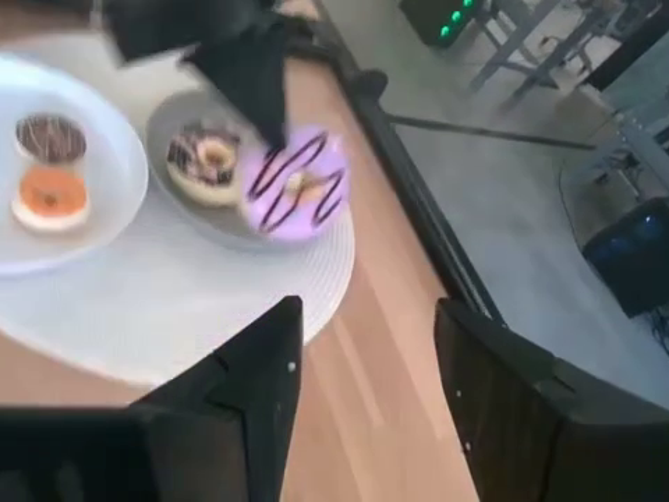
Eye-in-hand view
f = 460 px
**Tell the distance of the fingers tips to the chocolate donut near (49, 137). Report lengths in cm. Round it. Leave out the unit.**
33

**Gripper needs to go left or right to reach the orange donut near (49, 198)?**
left

**Tell me whether the small grey plate near (184, 113) is left or right of the end effector.**
left

**If the hand keeps moving straight where it points, how far until the fingertips are level with the small grey plate near (184, 113) (cm)? Round it. Leave out the unit.**
35

**I want to point straight at the small grey plate near (184, 113). In my camera view, up or down?**
up

